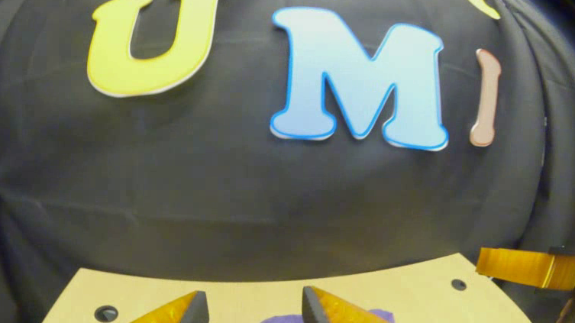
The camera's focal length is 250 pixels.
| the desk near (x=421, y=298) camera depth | 48.0 centimetres. |
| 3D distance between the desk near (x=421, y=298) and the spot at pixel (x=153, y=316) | 67.0 centimetres. |
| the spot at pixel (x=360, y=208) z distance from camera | 54.5 centimetres. |
